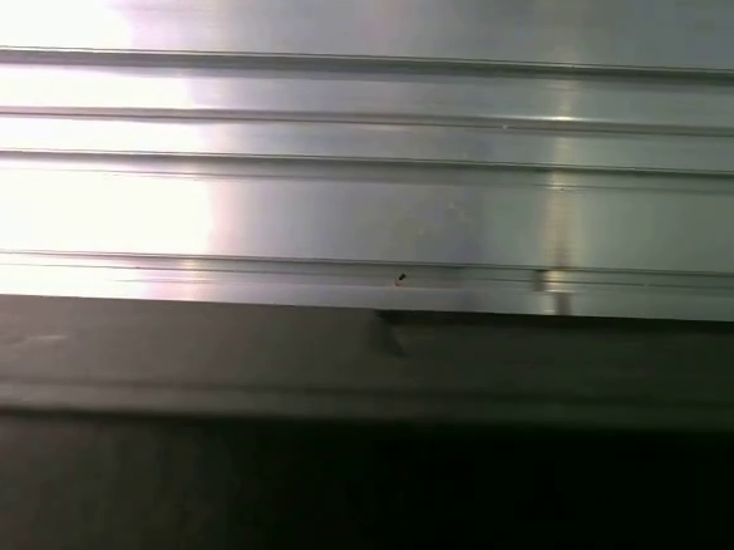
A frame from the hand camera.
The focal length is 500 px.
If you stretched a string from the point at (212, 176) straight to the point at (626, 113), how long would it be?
The distance is about 16.5 cm.
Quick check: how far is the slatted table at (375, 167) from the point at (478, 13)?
Around 6.9 cm, point to point.
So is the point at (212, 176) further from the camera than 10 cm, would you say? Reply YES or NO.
YES
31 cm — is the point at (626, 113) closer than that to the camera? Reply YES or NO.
YES
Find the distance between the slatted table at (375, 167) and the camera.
19.9 cm from the camera.
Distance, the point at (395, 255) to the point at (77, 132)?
I get 13.5 cm.
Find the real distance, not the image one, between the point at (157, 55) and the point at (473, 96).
approx 12.1 cm
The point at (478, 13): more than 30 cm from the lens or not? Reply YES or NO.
NO
